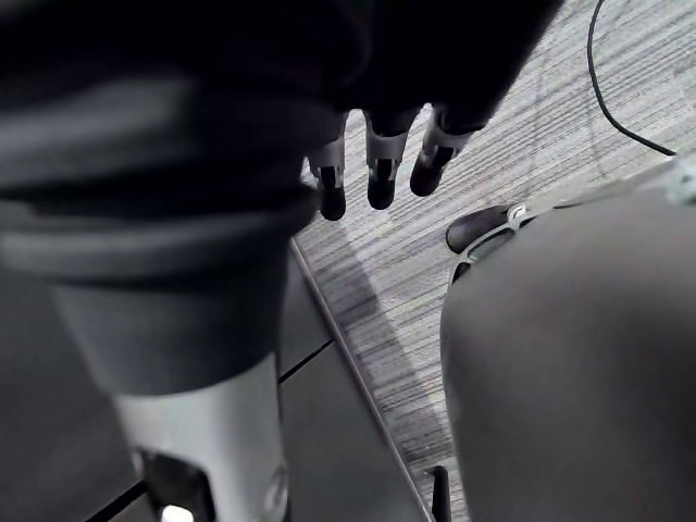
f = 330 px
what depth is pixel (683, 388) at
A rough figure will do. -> It's about 0.11 meters away.
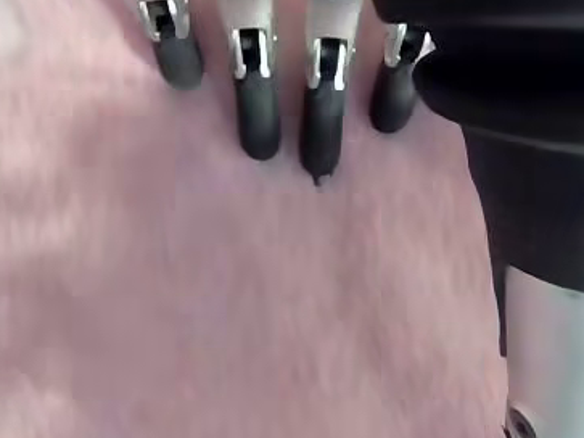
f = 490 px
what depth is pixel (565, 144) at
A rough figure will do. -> It's about 0.06 meters away.
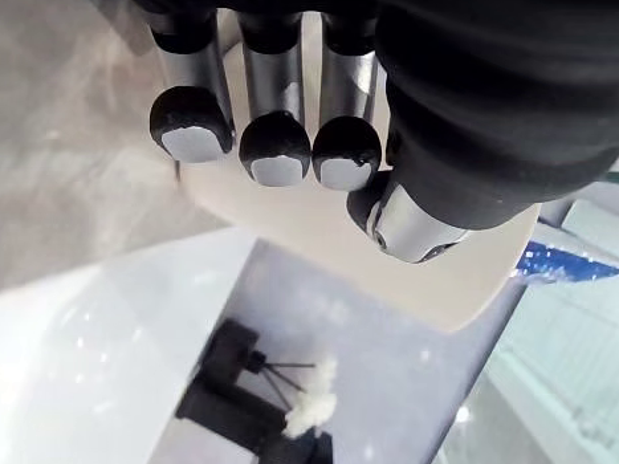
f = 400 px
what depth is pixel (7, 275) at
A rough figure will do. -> It's about 0.23 meters away.
